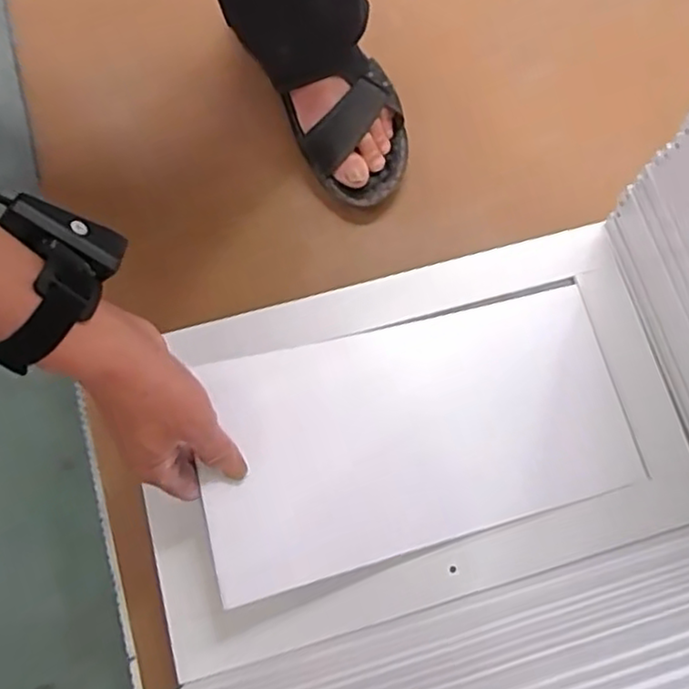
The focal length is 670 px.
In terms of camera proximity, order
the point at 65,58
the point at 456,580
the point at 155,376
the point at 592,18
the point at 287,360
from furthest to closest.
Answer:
the point at 592,18 → the point at 65,58 → the point at 287,360 → the point at 456,580 → the point at 155,376

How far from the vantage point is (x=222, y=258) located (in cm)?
71.9

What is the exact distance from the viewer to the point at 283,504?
547mm

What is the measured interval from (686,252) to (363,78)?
1.100 feet

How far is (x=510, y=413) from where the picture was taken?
56.6 cm

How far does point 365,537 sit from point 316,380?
0.438 ft

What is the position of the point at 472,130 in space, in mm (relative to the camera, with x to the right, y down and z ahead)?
(154, -256, 781)

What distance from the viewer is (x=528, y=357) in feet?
1.876

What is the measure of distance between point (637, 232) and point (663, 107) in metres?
0.301

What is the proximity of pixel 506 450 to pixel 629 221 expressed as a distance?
21.3 cm

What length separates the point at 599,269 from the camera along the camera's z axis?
569 millimetres

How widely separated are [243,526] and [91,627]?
325 millimetres

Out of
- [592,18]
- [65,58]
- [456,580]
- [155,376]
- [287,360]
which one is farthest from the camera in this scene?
[592,18]

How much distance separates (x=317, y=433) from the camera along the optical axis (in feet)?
1.868

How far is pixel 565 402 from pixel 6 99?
0.819 m

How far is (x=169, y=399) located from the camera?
1.381 feet

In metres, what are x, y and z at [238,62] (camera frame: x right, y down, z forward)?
(-0.114, -0.303, 0.705)

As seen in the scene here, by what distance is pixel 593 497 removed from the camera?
532 millimetres

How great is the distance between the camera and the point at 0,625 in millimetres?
728

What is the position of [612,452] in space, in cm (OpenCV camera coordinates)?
(21.6, 8.7, 53.9)

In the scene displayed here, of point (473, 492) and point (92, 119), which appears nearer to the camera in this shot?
point (473, 492)

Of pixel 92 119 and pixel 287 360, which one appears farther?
pixel 92 119

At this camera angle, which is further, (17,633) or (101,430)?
(17,633)
